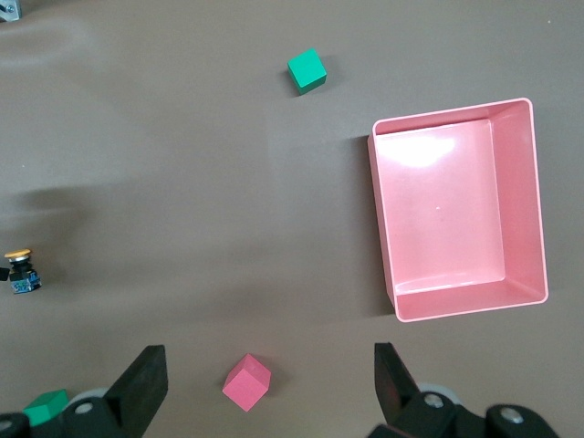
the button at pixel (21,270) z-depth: 644 mm
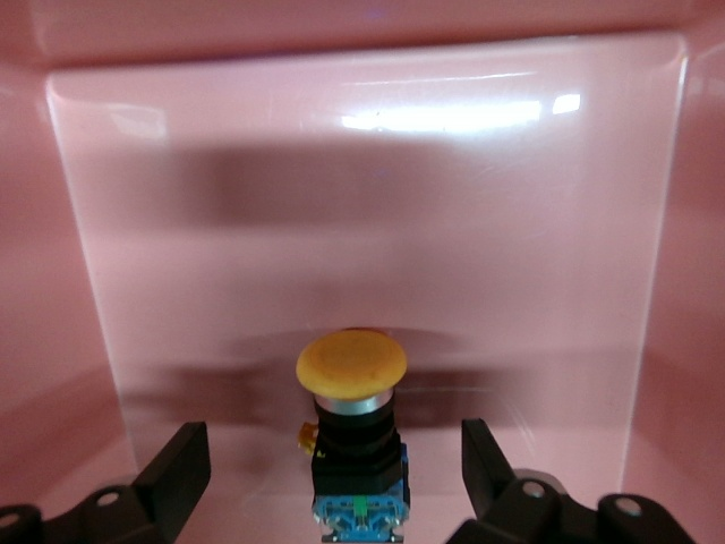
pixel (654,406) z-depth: 161 mm
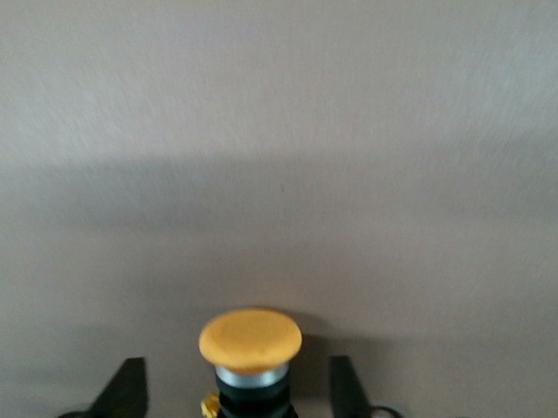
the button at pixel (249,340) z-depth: 151 mm
